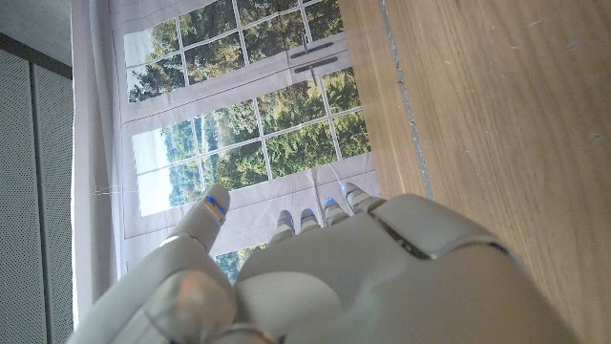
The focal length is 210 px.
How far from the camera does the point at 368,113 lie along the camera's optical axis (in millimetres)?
529

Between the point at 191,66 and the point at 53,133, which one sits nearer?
the point at 191,66

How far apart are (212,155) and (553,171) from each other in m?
0.641

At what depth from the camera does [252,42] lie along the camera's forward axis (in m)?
0.649

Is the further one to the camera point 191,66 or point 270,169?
point 191,66

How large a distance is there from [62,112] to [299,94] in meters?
1.424

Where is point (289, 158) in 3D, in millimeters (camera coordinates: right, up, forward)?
(-30, 48, 593)

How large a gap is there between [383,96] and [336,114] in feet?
0.650

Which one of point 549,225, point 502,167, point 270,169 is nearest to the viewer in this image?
point 549,225

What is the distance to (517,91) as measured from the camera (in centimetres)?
14.5

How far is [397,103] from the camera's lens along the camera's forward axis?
0.345 metres

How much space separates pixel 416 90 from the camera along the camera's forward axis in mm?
278

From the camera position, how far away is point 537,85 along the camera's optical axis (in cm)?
13.2

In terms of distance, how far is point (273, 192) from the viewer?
23.06 inches

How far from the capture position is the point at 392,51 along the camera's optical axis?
1.061ft

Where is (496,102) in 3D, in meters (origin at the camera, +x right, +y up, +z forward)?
(0.150, 0.052, 0.163)

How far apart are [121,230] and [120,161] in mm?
192

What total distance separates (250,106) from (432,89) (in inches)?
19.47

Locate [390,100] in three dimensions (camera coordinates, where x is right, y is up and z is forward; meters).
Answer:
(0.155, 0.120, 0.368)

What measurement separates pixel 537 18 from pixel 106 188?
885 millimetres

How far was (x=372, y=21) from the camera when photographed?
38.1cm

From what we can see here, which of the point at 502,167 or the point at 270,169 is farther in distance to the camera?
the point at 270,169

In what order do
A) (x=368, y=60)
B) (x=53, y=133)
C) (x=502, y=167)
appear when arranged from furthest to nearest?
(x=53, y=133) > (x=368, y=60) > (x=502, y=167)
